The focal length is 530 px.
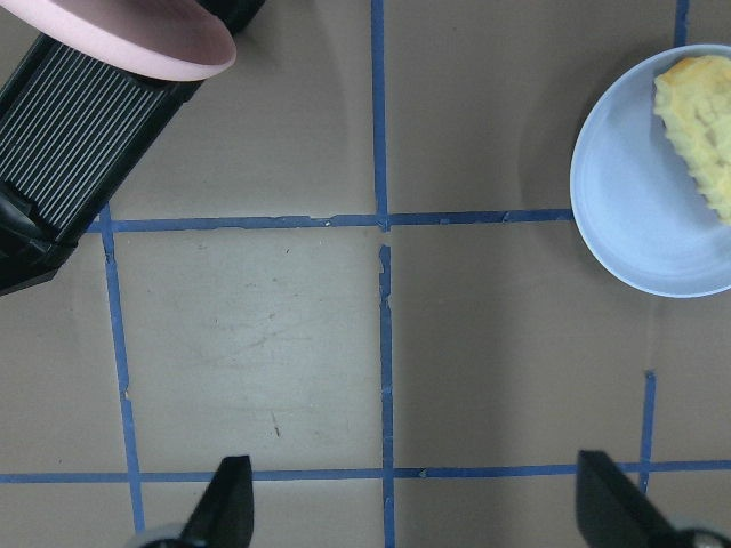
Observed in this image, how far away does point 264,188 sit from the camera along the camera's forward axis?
1.512 feet

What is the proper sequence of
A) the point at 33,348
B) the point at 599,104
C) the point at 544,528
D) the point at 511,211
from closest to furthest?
the point at 599,104 < the point at 511,211 < the point at 33,348 < the point at 544,528

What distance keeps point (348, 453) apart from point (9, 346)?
0.333 meters

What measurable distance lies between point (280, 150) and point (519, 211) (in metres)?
0.212

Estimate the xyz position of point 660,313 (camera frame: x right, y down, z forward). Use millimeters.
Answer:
(259, 37, 483)

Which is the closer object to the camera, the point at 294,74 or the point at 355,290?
the point at 294,74

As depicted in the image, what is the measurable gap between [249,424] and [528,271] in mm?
297

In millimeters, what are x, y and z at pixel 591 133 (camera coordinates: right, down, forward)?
(177, -115, 439)

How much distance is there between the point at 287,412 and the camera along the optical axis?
508 millimetres

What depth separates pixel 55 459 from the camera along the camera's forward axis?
0.521 metres

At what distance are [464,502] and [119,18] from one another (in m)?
0.495

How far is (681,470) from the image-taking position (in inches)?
20.48

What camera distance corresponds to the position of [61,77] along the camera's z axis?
0.426 metres

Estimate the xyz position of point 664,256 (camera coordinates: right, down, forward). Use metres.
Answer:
(0.254, -0.014, 0.468)

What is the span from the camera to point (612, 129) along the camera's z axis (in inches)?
17.43

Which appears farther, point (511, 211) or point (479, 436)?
point (479, 436)

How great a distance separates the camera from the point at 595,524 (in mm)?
125

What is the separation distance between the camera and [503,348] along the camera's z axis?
19.40 inches

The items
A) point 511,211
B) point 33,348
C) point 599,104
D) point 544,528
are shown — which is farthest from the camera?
point 544,528

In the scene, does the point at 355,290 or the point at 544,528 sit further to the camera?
the point at 544,528

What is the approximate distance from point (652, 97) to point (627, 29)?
5.8 centimetres

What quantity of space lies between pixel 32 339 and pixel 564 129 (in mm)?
512

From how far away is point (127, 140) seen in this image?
1.436 feet
